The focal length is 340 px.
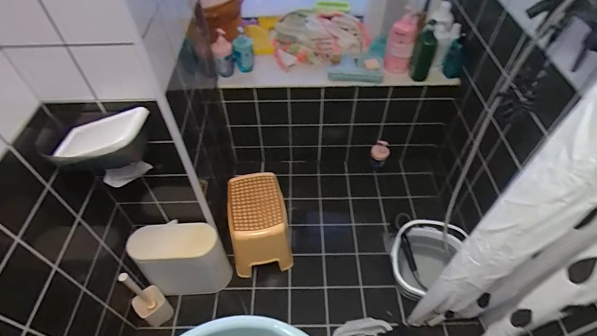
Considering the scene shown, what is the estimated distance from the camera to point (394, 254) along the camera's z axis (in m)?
1.385

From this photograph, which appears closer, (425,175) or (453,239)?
(453,239)

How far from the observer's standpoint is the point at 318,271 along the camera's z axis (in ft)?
4.880

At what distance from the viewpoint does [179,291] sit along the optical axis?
4.431 feet

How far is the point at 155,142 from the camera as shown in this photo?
93.0 cm

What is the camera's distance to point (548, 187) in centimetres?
61.8

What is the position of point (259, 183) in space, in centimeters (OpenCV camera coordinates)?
(-16.6, 6.7, 144.1)

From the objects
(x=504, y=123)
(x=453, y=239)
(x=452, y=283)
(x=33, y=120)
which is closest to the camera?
(x=33, y=120)

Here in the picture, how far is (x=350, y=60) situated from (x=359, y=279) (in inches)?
38.13

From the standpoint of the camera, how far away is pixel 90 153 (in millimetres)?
763

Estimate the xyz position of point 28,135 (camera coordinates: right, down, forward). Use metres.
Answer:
(-0.702, -0.085, 0.882)

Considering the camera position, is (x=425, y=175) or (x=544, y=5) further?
(x=425, y=175)

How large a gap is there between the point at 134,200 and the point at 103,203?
9.6 cm

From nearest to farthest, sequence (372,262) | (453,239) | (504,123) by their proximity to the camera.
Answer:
1. (504,123)
2. (453,239)
3. (372,262)

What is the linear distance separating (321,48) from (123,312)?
4.378 feet

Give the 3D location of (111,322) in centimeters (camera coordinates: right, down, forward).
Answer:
(-64.9, 53.2, 117.4)

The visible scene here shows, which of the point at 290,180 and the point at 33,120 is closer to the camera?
the point at 33,120

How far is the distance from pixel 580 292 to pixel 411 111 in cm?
100.4

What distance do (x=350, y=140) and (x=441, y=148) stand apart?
46.4 cm

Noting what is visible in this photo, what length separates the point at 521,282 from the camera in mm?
948

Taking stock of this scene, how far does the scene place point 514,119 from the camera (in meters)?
1.116

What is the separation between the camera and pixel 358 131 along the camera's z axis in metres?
1.693

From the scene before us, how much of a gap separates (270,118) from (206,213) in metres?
0.595
